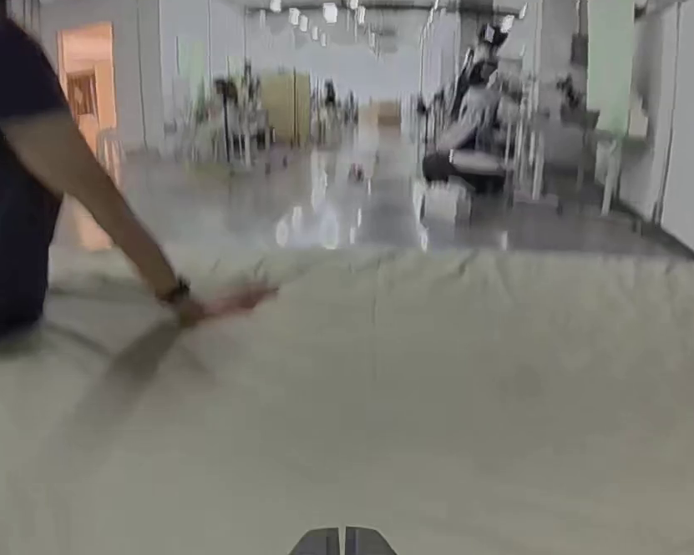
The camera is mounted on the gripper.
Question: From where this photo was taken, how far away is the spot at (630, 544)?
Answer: 27.7 centimetres

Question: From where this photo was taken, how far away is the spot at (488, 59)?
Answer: 363.7 centimetres

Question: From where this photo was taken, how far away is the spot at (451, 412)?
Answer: 44.4 centimetres

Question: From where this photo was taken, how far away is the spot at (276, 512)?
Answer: 32.4 centimetres

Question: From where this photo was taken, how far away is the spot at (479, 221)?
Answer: 313.1 centimetres

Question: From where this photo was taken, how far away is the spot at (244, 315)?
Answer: 66.5 centimetres

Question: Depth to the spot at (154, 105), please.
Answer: 650.7 centimetres

